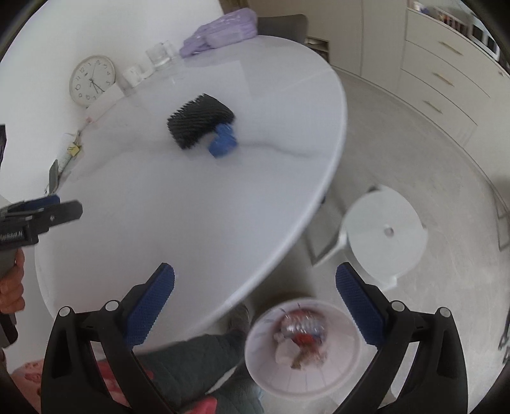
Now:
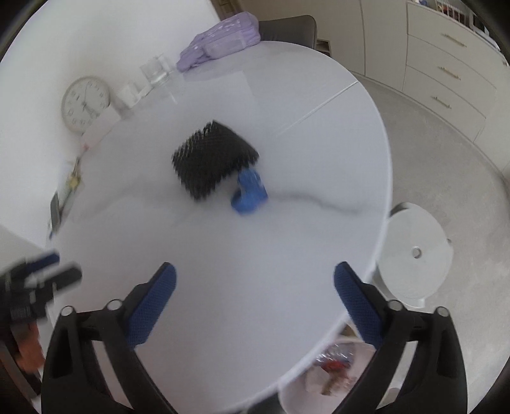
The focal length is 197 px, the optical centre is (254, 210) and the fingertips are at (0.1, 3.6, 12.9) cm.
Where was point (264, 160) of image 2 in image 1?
[240, 121]
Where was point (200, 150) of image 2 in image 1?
[190, 112]
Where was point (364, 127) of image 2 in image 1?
[326, 100]
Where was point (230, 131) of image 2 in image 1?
[215, 100]
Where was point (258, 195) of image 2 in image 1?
[229, 143]
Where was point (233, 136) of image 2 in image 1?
[216, 103]
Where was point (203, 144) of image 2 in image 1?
[193, 109]
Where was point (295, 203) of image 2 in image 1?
[258, 149]
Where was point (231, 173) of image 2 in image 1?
[212, 129]
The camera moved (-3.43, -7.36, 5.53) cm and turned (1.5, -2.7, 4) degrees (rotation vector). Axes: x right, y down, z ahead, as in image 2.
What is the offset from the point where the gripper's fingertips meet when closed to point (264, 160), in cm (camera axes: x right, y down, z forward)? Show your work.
Same point in image 1: (240, 121)
Lens distortion: too large to triangulate
Depth by eye ≈ 26.6 cm
Right of the camera ≈ 1.5 cm
Down from the camera ≈ -6.8 cm
From the fingertips = (right, down, depth) − fingertips = (1.5, -6.8, 26.6) − (0.1, 3.6, 12.9) = (1.4, -10.4, 13.7) cm
Between the fingers? no
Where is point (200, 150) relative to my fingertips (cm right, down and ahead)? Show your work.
Same point in image 1: (190, 112)
Lens distortion: too large to triangulate
Depth by eye ≈ 25.8 cm
Right of the camera ≈ -7.4 cm
Down from the camera ≈ -8.3 cm
From the fingertips = (right, down, depth) − fingertips = (-7.4, -8.3, 25.8) − (0.1, 3.6, 12.9) = (-7.5, -11.9, 12.9) cm
Between the fingers? no
